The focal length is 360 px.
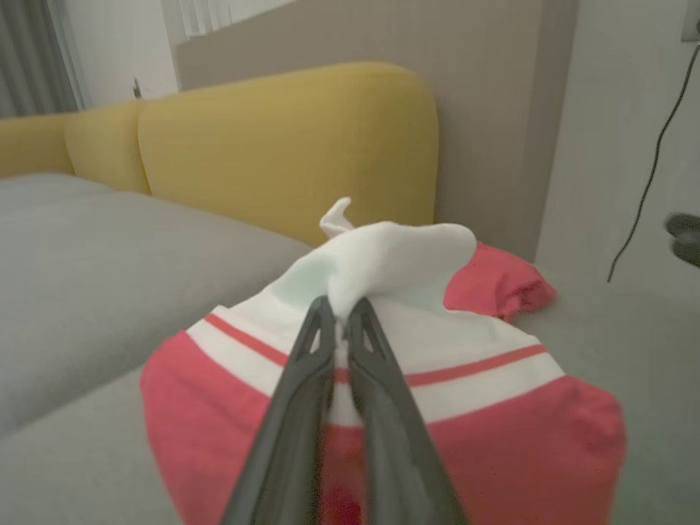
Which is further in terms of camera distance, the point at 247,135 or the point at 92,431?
the point at 247,135

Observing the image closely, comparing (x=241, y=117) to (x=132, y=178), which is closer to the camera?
(x=241, y=117)

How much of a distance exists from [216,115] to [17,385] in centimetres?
77.3

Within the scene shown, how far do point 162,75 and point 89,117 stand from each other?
0.429 m

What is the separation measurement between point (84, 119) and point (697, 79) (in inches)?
92.56

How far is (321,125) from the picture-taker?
0.700m

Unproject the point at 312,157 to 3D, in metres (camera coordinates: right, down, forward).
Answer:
(-0.077, -0.214, 0.736)

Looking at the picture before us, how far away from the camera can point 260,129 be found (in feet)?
2.706

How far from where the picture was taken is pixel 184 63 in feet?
5.105

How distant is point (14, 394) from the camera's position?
38.8cm

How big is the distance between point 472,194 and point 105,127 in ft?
5.181

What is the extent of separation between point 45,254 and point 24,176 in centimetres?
170.9

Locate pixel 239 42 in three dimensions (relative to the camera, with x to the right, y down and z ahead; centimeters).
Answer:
(-38.9, -77.6, 126.1)

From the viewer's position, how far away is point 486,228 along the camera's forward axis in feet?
2.820

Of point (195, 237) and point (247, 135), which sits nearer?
point (195, 237)

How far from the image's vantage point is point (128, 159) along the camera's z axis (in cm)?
144.7

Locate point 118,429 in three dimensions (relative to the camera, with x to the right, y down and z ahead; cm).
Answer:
(-17.9, 13.0, 26.1)

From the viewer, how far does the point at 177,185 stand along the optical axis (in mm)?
1232

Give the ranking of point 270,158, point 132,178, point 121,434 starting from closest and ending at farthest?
point 121,434 → point 270,158 → point 132,178

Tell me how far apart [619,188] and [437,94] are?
500mm

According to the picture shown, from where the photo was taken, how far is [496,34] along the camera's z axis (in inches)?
28.47

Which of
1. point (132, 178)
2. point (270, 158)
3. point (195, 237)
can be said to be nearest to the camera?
point (195, 237)

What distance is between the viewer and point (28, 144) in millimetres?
2002
